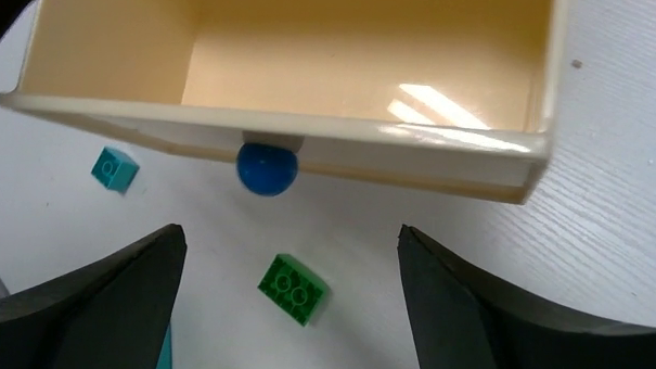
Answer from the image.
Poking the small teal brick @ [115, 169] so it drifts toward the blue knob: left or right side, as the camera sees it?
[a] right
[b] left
b
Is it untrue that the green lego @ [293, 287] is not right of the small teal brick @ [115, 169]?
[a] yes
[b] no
a
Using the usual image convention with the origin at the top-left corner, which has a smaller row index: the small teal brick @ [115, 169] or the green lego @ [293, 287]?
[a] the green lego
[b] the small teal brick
b
